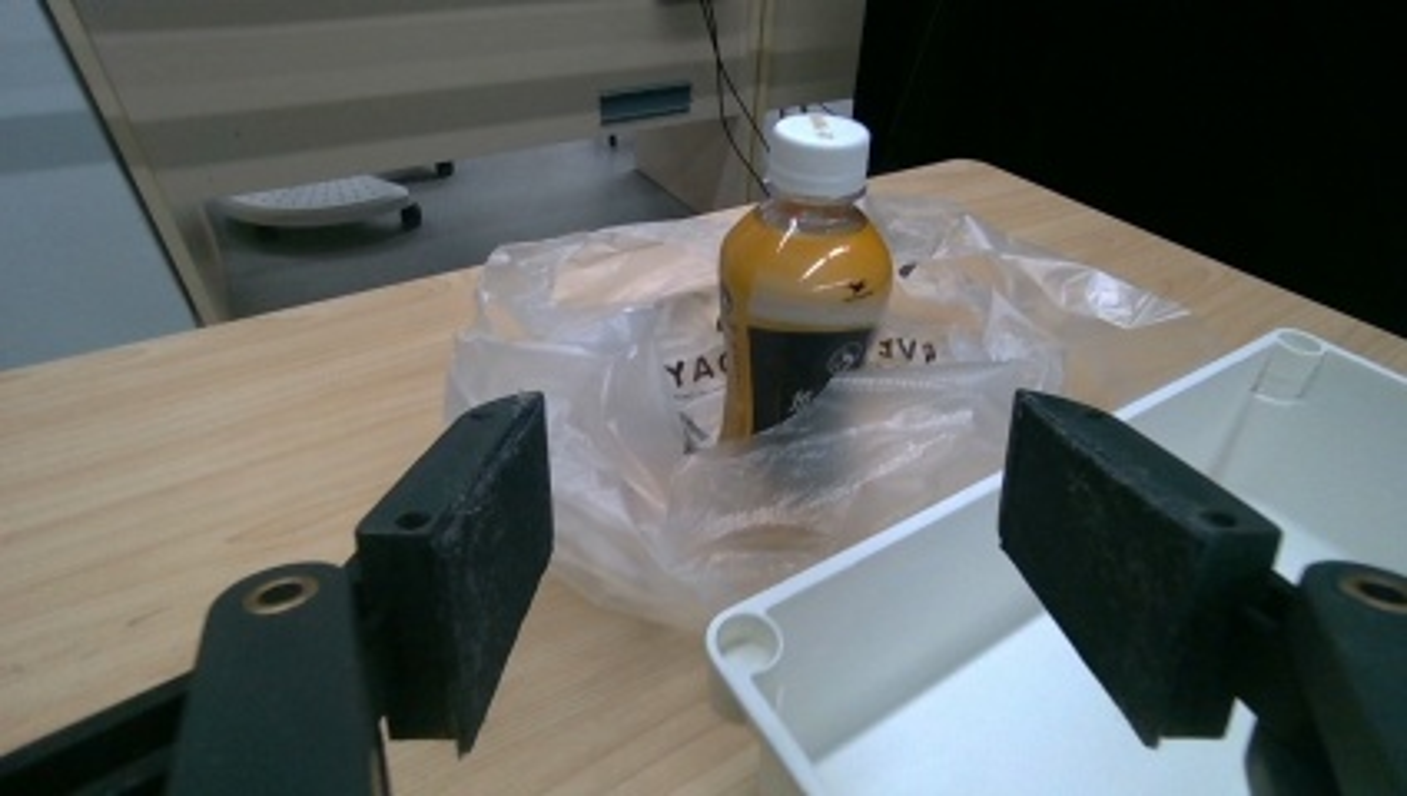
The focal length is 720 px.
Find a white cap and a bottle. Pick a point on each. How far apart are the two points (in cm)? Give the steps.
White cap: pixel (817, 150), depth ≈ 20.8 cm
Bottle: pixel (804, 257), depth ≈ 22.1 cm
Difference across the image ≈ 2.8 cm
Depth difference = 22.1 − 20.8 = 1.3 cm
Straight-line distance = √(difference across the image² + depth difference²) = √(2.8² + 1.3²) = 3.1 cm
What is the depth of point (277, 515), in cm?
30.7
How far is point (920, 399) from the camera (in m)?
0.221
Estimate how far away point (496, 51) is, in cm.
130.5
